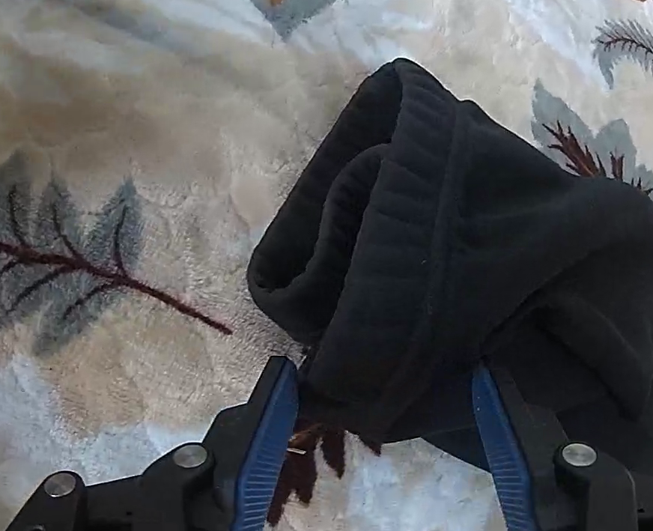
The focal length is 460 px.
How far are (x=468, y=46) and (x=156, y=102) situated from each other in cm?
15.1

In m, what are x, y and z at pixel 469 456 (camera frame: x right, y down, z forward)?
(0.058, 0.081, 0.175)

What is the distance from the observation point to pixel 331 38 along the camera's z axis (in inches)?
6.53

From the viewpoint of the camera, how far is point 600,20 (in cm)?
27.0

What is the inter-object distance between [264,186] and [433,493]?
0.137m

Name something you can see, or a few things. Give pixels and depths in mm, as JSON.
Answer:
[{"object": "cream leaf-patterned plush blanket", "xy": [123, 69], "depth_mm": 134}]

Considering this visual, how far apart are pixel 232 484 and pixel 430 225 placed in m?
0.077

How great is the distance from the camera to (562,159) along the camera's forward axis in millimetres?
228

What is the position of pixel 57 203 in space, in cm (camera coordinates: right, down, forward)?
(-8.5, -1.8, 12.6)

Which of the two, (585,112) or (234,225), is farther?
(585,112)

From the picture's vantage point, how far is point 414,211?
11.5 centimetres

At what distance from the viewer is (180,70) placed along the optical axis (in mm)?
141

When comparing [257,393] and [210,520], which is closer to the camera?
[210,520]

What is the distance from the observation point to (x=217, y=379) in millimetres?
140

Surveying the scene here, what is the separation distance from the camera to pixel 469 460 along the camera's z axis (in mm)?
176

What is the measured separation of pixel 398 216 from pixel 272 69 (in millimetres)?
80

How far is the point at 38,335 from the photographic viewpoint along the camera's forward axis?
119mm

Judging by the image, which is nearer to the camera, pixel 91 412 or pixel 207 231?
pixel 91 412
